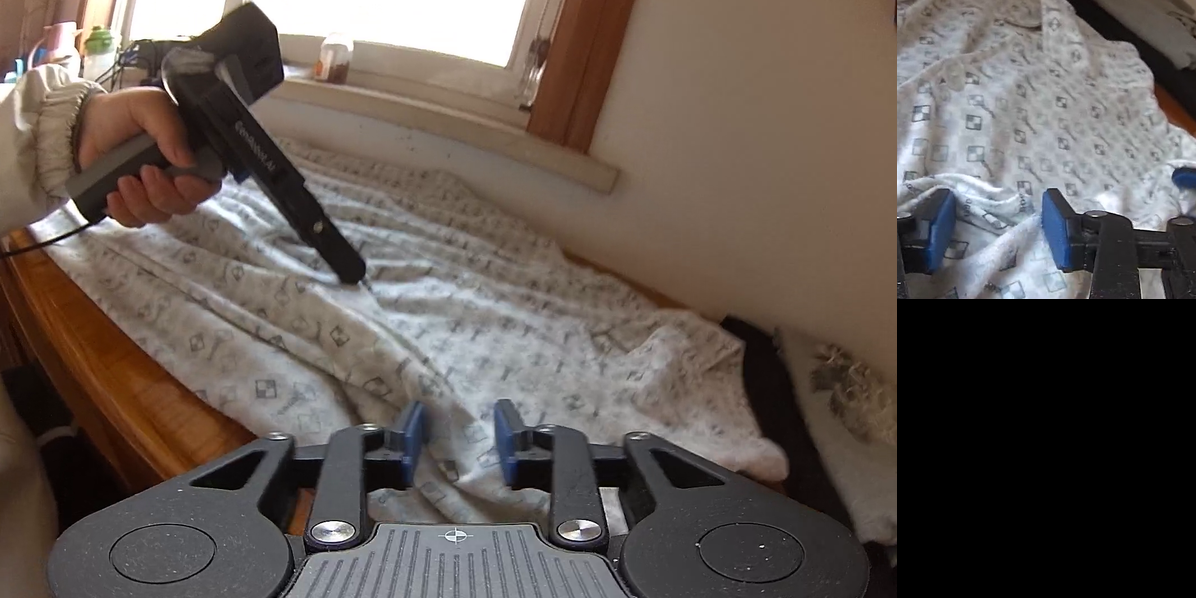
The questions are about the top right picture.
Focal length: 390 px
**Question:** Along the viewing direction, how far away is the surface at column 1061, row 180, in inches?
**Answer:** About 9.3 in from the camera.

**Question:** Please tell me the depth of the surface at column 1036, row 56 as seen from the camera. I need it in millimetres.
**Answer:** It's about 299 mm away.

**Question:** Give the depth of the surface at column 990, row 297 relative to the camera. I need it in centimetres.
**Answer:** Roughly 14.1 cm from the viewpoint.

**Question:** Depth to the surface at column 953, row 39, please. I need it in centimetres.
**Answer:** 24.3 cm or so.

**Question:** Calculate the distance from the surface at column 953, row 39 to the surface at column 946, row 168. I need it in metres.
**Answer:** Roughly 0.104 m.

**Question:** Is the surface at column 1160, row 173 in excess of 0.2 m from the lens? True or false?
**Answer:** True

